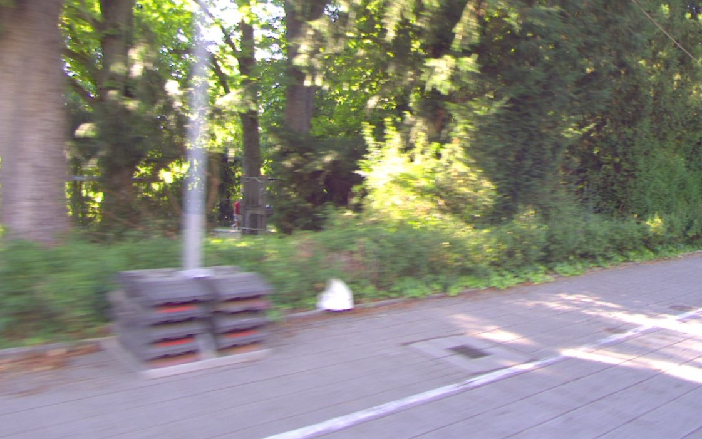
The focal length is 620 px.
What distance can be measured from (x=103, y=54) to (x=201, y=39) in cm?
492

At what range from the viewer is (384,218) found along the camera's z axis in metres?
8.25

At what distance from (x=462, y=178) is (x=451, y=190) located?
224 millimetres

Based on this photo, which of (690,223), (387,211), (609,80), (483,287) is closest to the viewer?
(483,287)

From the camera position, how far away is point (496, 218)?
361 inches

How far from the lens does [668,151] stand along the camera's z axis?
39.9 feet

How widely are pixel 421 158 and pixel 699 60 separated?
6563mm

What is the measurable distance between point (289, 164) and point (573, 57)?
5625 mm

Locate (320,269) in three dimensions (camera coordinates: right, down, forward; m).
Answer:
(-0.28, 0.46, 6.03)

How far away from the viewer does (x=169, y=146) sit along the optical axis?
992 centimetres

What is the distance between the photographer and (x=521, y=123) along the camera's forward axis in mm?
8671

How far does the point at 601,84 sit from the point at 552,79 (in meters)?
2.32

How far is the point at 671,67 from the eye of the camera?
12.6 m

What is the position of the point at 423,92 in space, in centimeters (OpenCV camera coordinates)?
(114, -192, 967)

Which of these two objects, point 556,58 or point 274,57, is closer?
point 556,58

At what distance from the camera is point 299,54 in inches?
380

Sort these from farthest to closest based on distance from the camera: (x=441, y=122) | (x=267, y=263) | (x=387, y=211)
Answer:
(x=441, y=122)
(x=387, y=211)
(x=267, y=263)

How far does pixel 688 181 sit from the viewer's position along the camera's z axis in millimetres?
13070

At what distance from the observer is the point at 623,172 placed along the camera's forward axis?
38.5ft

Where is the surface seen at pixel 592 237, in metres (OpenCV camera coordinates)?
(3.66, 0.25, 9.28)

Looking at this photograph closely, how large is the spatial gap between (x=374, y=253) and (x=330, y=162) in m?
4.45

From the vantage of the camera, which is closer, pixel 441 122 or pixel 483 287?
pixel 483 287

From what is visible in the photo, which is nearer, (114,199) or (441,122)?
(441,122)
